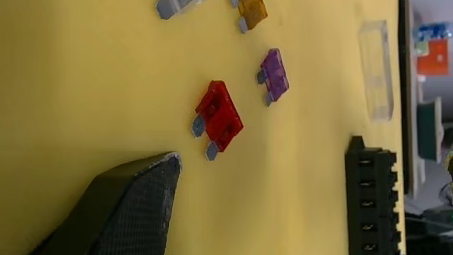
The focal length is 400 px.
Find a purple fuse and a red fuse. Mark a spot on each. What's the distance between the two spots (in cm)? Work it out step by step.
Purple fuse: at (271, 74), depth: about 15.7 cm
Red fuse: at (218, 119), depth: about 11.8 cm
Offset across the image: about 2.5 cm
Depth offset = 15.7 - 11.8 = 3.9 cm
Distance = sqrt(offset across the image^2 + depth offset^2) = sqrt(2.5^2 + 3.9^2) = 4.6 cm
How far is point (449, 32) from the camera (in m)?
1.337
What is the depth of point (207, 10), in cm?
12.0
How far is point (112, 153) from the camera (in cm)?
8.3
